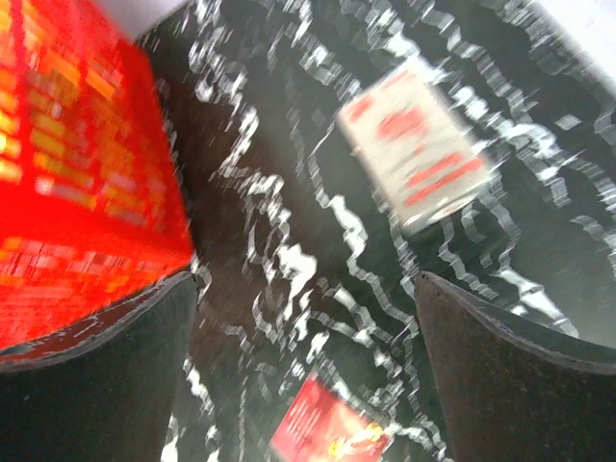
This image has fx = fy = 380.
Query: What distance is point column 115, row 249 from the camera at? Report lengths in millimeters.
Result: roughly 252 mm
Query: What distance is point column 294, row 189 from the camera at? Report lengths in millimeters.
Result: roughly 323 mm
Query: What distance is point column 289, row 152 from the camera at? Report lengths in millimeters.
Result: roughly 334 mm
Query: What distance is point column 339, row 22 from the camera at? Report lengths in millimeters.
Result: roughly 348 mm
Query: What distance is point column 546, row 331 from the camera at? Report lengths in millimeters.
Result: roughly 88 mm
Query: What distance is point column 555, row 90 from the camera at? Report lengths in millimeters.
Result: roughly 266 mm
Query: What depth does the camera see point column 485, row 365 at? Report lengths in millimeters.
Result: roughly 90 mm
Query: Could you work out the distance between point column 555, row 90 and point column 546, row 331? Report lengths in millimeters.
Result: roughly 248 mm
